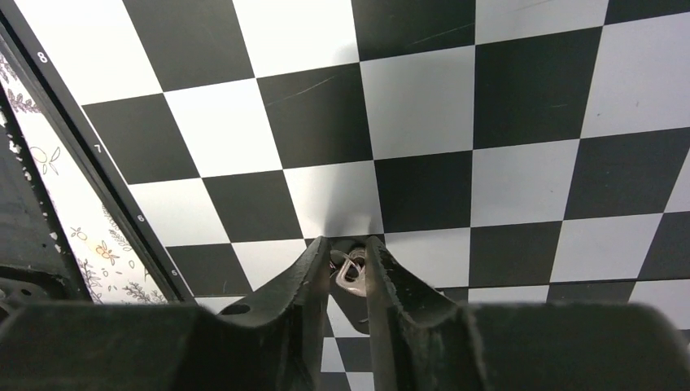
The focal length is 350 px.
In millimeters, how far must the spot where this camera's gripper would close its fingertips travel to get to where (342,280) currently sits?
20

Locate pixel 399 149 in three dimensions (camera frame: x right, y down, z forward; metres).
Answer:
(0.018, -0.018, 0.128)

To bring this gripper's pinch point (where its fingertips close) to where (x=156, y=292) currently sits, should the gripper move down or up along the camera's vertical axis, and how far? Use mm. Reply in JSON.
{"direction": "down", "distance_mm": 41}

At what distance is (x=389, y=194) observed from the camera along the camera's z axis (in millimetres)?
139

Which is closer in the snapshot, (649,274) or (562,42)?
(562,42)

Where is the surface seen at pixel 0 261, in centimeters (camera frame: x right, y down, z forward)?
(-21.9, 3.9, 22.0)

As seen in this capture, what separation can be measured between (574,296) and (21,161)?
275mm

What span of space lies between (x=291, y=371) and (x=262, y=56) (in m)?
0.10

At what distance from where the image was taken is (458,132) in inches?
4.81

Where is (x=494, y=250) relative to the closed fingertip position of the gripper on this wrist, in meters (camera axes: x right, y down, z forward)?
(0.063, 0.004, 0.001)

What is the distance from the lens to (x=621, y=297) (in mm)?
159

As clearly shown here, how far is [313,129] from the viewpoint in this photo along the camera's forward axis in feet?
0.42

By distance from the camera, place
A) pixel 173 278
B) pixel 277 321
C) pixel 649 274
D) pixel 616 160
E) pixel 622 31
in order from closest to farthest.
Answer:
pixel 277 321 → pixel 622 31 → pixel 616 160 → pixel 649 274 → pixel 173 278

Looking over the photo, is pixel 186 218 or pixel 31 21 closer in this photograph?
pixel 31 21

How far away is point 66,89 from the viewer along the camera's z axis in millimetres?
128

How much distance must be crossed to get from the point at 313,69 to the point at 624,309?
0.343ft

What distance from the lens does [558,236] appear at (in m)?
0.14

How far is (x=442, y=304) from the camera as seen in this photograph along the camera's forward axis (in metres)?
0.07

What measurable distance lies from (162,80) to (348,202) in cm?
8.1

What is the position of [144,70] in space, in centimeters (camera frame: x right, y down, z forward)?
(-7.1, -4.5, 12.1)

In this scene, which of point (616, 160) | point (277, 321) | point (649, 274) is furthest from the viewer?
point (649, 274)

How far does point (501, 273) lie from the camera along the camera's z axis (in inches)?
6.19

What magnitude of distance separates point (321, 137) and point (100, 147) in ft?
0.30

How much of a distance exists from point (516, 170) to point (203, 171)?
0.396 feet

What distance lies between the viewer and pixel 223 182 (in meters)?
0.14

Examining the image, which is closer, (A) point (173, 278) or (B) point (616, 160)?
(B) point (616, 160)

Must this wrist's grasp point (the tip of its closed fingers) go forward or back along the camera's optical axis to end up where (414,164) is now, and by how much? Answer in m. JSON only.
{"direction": "back", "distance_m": 0.019}
